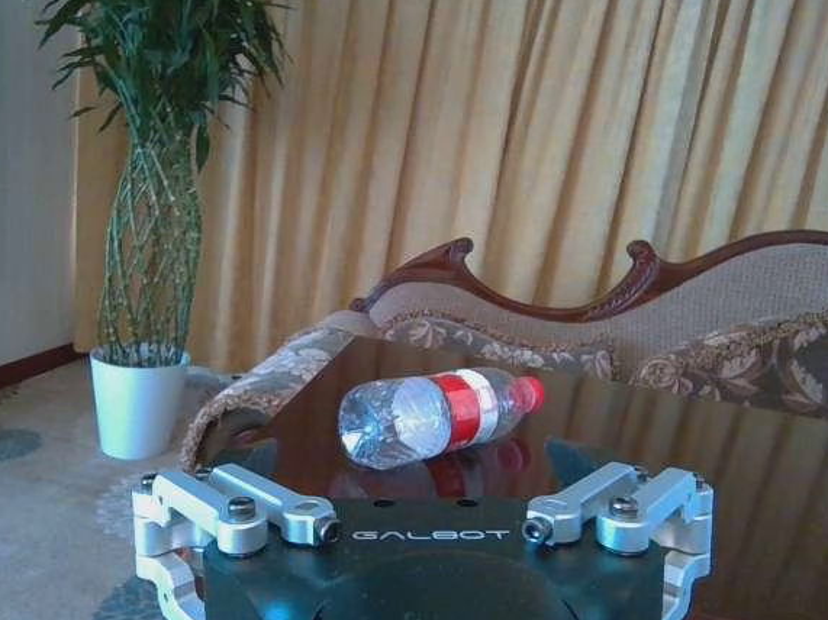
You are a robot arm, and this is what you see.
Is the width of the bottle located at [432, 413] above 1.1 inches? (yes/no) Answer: Yes
